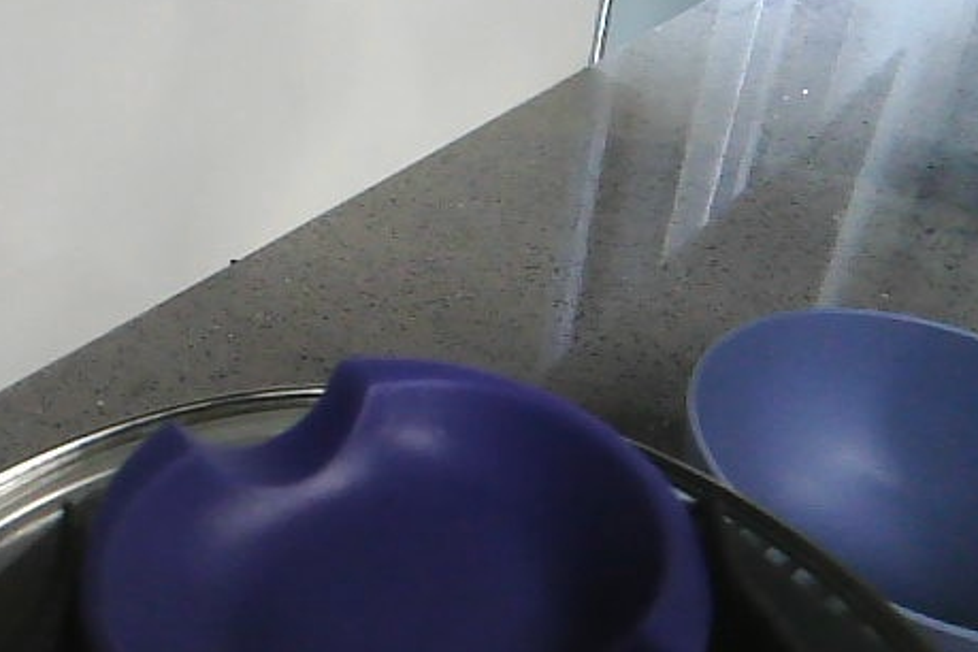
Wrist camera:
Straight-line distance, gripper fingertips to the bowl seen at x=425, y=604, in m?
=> 0.006 meters in a straight line.
